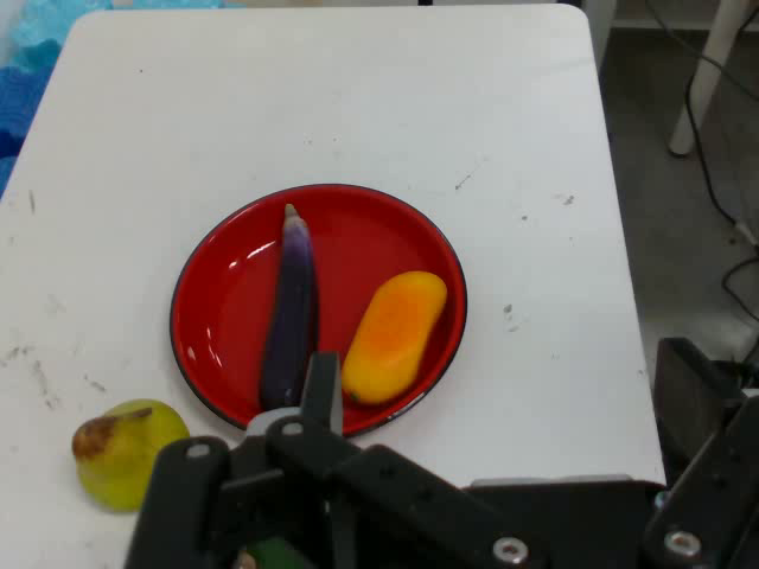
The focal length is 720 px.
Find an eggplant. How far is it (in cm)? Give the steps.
Location: (293, 328)
Edge pixels: (276, 306), (317, 313)
Size in the image = √((317 − 276)² + (313 − 306)²) = 42 px
True size ≈ 3.3 cm
Depth = focal length × true size / size in the image = 720 × 3.3 / 42 = 56.6 cm
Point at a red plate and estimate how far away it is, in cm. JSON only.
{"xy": [370, 237], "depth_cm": 63.1}
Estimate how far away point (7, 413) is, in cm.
55.6
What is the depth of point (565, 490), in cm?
11.6
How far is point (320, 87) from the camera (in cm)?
75.0
